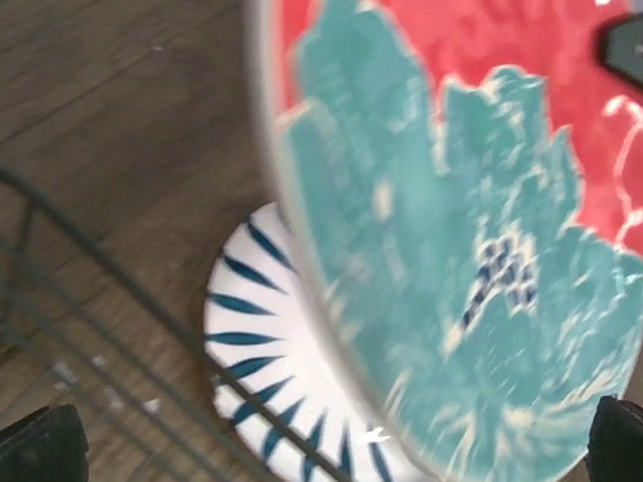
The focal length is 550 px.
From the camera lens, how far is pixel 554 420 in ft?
0.577

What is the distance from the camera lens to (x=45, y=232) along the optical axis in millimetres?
294

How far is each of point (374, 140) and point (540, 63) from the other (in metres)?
0.106

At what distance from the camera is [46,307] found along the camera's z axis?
0.917 ft

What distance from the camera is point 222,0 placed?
42.3cm

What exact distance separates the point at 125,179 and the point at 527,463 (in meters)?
0.266

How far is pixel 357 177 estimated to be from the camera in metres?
0.127

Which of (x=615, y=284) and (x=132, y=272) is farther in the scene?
(x=132, y=272)

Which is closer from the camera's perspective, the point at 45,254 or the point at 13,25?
the point at 45,254

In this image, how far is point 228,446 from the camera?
0.294 m

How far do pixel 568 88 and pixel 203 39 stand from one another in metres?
0.275

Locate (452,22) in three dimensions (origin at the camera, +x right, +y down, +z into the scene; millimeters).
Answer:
(40, -66, 163)

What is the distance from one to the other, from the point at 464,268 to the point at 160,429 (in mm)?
195

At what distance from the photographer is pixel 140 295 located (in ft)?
0.627

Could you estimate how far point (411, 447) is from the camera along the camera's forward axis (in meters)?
0.122

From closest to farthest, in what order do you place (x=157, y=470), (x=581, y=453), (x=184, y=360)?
1. (x=581, y=453)
2. (x=157, y=470)
3. (x=184, y=360)

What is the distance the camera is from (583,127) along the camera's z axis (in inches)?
8.72

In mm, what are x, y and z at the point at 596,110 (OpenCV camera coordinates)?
(116, -55, 224)

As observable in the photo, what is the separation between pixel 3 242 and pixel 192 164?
0.120 meters

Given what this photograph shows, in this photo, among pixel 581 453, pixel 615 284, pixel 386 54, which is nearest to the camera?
pixel 386 54

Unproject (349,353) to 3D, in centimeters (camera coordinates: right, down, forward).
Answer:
(0.6, 2.3, 11.2)

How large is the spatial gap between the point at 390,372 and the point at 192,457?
19.8 centimetres

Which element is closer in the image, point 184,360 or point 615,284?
point 615,284
